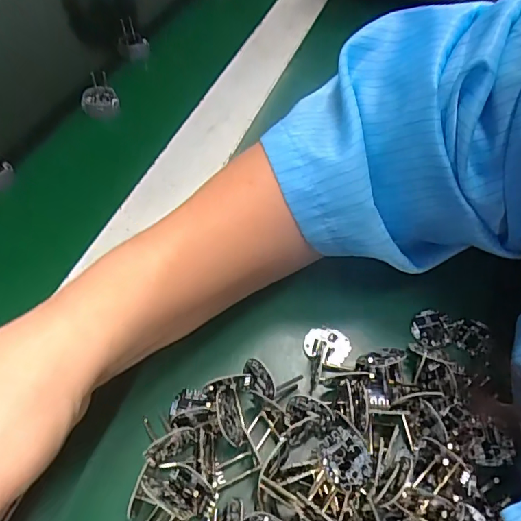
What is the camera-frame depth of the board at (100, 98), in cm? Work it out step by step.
Opposite edges: (102, 71), (102, 119)
Actual span parallel to the image plane: about 4.0 cm
Span in the image = 119 - 71 = 48 px
Focal length: about 480 px
Distance from the camera = focal length * actual span / span in the image = 480 * 4.0 / 48 = 40.0 cm
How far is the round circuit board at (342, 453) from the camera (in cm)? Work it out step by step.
Opposite edges: (329, 431), (362, 486)
Actual span parallel to the image plane: about 2.6 cm
Span in the image = sqrt((362 - 329)^2 + (486 - 431)^2) = 64 px
Distance from the camera = focal length * actual span / span in the image = 480 * 2.6 / 64 = 19.5 cm
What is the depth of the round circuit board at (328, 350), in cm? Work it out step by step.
Opposite edges: (303, 348), (351, 348)
Actual span parallel to the image plane: about 2.6 cm
Span in the image = 351 - 303 = 48 px
Distance from the camera = focal length * actual span / span in the image = 480 * 2.6 / 48 = 26.0 cm
